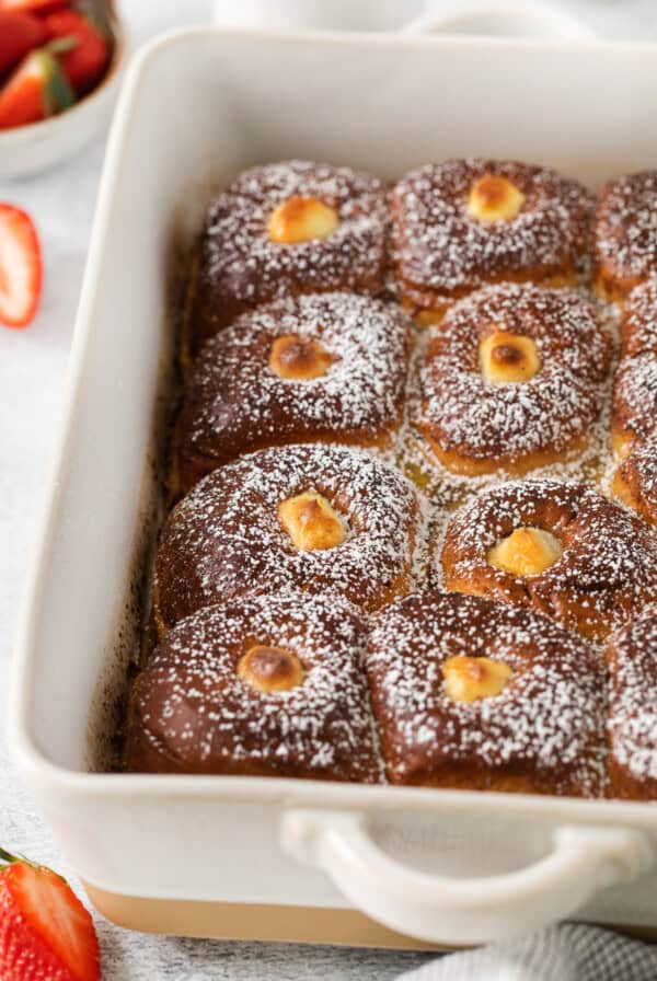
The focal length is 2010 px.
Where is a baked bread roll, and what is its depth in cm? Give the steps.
Position in the image: (290, 531)
Opposite edges: (157, 557), (419, 507)
Apparent size = √((419 − 157)² + (557 − 507)²) = 267 px
Physical size ≈ 7.0 cm
Distance = focal length × physical size / apparent size = 2010 × 7.0 / 267 = 52.7 cm
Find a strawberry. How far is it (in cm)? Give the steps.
Position in the image: (84, 48)
Opposite edges: (64, 10), (94, 84)
Apparent size = √((94 − 64)² + (84 − 10)²) = 80 px
Physical size ≈ 2.9 cm
Distance = focal length × physical size / apparent size = 2010 × 2.9 / 80 = 72.9 cm
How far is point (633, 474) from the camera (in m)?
0.538
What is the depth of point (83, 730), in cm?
49.1
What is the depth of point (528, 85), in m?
0.628
